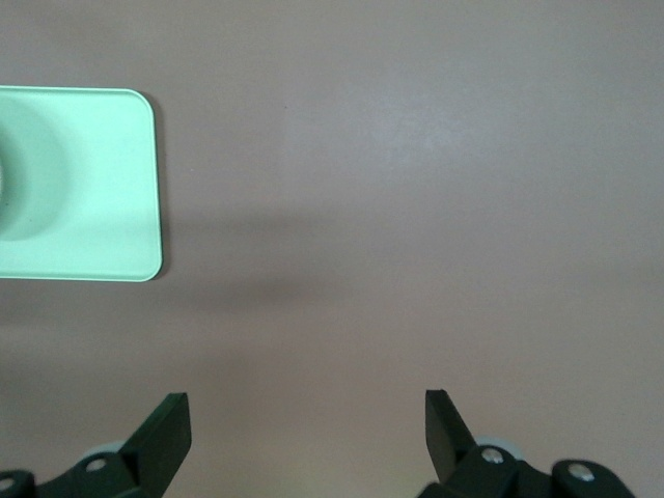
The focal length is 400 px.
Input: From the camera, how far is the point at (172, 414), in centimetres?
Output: about 13.3 centimeters
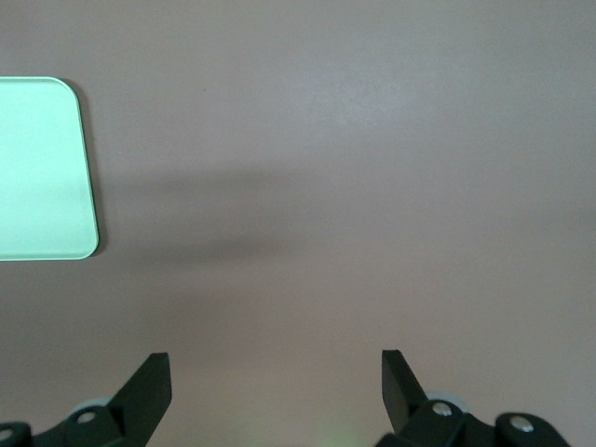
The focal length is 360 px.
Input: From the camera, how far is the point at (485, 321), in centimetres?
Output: about 61.0 centimeters
